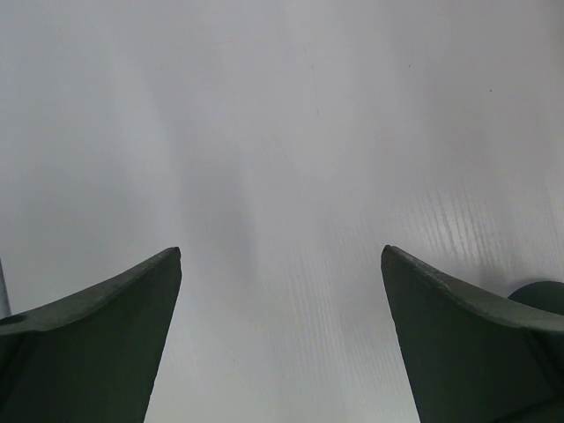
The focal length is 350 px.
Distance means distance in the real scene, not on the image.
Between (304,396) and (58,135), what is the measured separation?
30.7 cm

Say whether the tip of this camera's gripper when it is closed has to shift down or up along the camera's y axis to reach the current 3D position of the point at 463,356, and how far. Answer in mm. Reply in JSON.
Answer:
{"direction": "down", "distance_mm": 17}

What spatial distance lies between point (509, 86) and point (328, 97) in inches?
6.07

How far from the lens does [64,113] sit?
0.978 feet

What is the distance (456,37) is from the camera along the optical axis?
29.2 centimetres

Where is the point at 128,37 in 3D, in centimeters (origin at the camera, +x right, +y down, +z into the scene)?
(-13.8, -15.5, 29.9)

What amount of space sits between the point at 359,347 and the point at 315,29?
27.3 centimetres

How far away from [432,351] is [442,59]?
27.3cm

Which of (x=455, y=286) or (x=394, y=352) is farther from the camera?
(x=394, y=352)

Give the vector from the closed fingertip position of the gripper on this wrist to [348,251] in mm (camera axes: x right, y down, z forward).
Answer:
(55, 13, 139)

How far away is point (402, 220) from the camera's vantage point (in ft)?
0.94

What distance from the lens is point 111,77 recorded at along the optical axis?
29.8cm

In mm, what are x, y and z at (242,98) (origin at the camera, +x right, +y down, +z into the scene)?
(-36, -99, 294)

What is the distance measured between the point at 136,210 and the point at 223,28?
0.17m

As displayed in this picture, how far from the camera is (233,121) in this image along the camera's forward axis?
0.29 metres

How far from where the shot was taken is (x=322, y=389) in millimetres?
285

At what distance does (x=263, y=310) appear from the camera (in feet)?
0.94

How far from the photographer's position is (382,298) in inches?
11.27

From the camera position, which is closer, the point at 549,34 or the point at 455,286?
the point at 455,286

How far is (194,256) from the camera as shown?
291mm

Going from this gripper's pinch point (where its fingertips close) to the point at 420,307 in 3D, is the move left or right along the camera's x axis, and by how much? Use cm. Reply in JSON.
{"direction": "right", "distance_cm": 4.5}

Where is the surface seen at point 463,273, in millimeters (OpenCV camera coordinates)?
(149, 49, 285)

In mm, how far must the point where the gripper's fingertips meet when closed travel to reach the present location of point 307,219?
142

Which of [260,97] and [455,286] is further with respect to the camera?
[260,97]

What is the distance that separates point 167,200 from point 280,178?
0.321 ft
